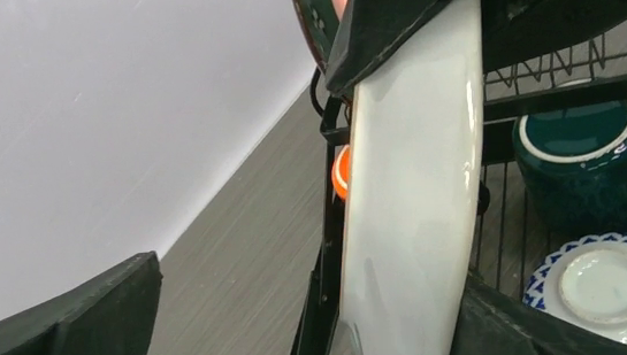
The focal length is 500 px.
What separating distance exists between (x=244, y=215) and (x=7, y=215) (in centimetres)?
28.1

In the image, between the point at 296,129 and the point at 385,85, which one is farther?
the point at 296,129

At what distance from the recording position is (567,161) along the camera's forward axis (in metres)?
0.32

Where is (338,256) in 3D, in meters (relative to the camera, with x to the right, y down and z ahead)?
(0.023, 0.073, 0.450)

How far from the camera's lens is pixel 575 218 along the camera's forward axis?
0.35 m

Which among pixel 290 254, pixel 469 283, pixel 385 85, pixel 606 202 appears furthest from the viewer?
pixel 290 254

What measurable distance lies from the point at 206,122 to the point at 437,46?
23.36 inches

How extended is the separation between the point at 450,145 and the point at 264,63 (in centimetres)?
62.3

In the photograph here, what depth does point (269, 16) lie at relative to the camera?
2.283 feet

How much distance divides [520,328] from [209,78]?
628 mm

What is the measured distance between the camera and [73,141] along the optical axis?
59.0 centimetres

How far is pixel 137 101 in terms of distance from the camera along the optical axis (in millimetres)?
622

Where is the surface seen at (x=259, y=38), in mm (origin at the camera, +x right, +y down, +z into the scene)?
(-75, -191, 696)

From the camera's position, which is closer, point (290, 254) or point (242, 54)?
point (290, 254)

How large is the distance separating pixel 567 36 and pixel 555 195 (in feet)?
0.82

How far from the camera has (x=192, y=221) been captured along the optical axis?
69.1cm

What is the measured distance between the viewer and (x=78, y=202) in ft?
2.01

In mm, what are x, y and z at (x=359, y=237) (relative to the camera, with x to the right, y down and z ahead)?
(13, 18, 147)

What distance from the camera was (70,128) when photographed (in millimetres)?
584

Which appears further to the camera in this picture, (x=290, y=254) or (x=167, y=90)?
(x=167, y=90)

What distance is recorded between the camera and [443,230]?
11.5 centimetres

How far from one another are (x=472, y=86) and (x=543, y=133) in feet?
0.83

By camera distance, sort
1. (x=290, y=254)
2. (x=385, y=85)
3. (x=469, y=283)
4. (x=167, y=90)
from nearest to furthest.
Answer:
1. (x=469, y=283)
2. (x=385, y=85)
3. (x=290, y=254)
4. (x=167, y=90)
